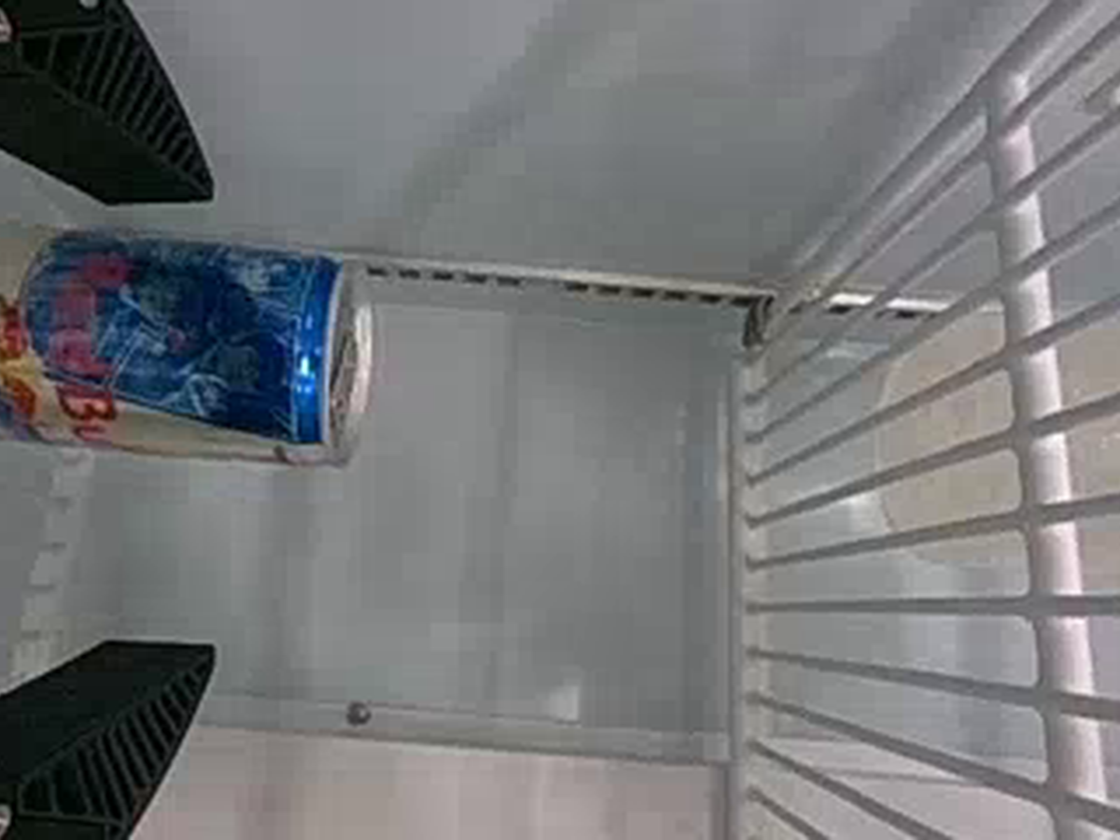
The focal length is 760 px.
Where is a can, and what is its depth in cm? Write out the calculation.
Pixel: (113, 341)
Endpoints: (105, 446), (121, 233)
Span in the image = √((121 - 105)² + (446 - 233)²) = 214 px
Real span ≈ 5.0 cm
Distance = focal length · real span / span in the image = 760 · 5.0 / 214 = 17.8 cm
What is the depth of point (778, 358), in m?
0.31
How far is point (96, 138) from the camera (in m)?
0.14
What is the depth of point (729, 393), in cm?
33.6
